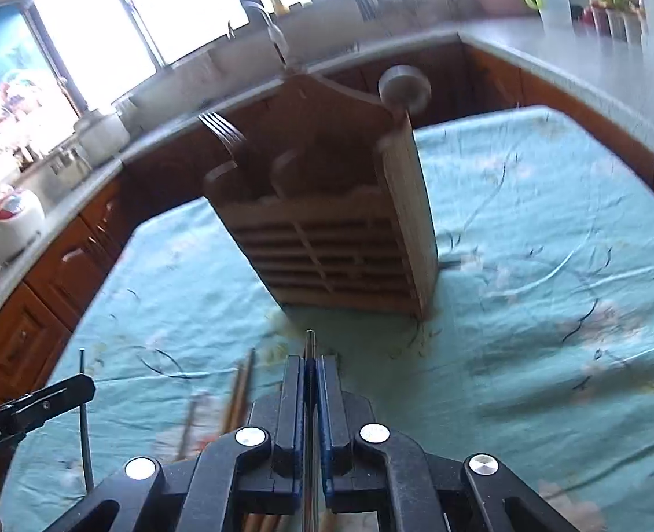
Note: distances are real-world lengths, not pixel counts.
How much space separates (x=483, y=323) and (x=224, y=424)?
208 mm

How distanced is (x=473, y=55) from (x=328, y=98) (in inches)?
36.54

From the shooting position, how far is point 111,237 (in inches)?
48.10

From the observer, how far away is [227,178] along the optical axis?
26.4 centimetres

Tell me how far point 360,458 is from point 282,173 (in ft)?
0.612

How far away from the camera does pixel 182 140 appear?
1.253 metres

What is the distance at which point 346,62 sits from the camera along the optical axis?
3.406ft

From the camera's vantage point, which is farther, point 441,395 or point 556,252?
point 556,252

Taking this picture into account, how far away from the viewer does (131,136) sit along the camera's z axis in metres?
1.698

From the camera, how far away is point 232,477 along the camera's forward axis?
0.060 meters

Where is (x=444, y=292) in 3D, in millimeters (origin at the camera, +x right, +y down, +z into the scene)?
(94, 20, 274)

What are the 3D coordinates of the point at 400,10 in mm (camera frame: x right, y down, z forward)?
(318, -1052, 1175)

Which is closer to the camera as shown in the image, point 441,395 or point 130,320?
point 441,395

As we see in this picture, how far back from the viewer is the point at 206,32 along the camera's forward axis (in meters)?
1.580

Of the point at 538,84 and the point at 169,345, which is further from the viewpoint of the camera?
the point at 538,84

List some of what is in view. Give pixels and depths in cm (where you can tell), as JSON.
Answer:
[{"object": "spoon", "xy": [405, 87], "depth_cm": 21.6}, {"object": "fork", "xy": [221, 131], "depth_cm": 27.7}, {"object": "thin metal chopstick", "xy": [311, 342]}, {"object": "rice cooker", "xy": [11, 220], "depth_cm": 86.2}]

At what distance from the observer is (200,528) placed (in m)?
0.044

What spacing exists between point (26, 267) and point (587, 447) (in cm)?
130.4
